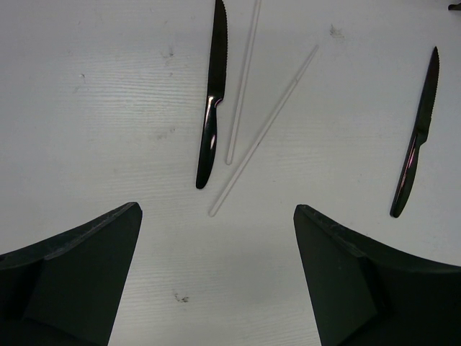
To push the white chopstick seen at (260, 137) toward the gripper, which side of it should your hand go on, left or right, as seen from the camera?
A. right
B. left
A. right
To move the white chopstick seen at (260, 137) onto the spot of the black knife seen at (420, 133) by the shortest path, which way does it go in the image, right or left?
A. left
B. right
B. right
